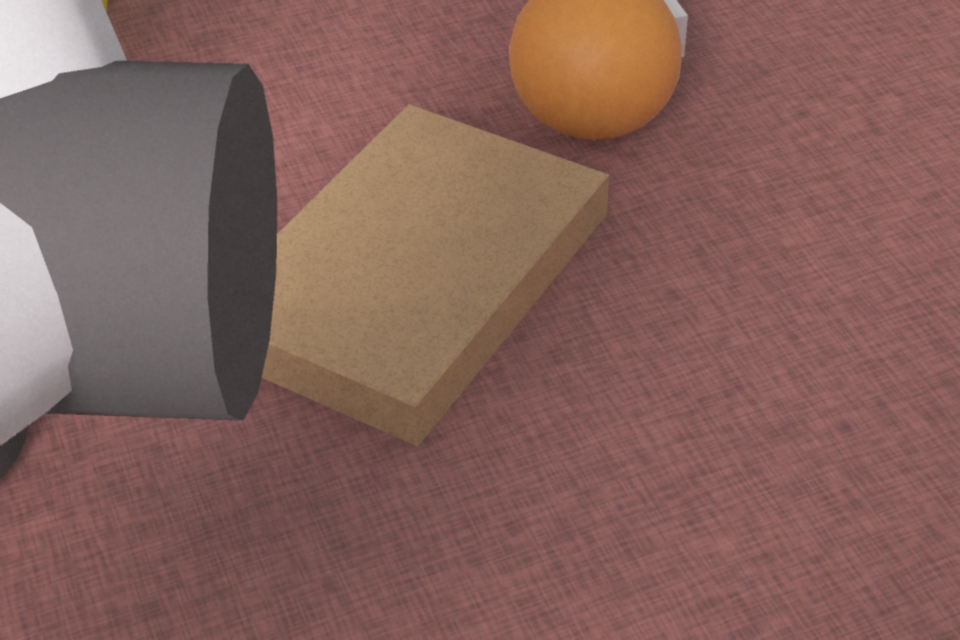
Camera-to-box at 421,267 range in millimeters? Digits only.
609
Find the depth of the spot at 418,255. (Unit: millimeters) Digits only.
614
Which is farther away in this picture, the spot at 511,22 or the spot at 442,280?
spot at 511,22
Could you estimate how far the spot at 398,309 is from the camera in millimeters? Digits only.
593
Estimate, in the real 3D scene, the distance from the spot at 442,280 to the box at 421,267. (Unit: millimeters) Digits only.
11
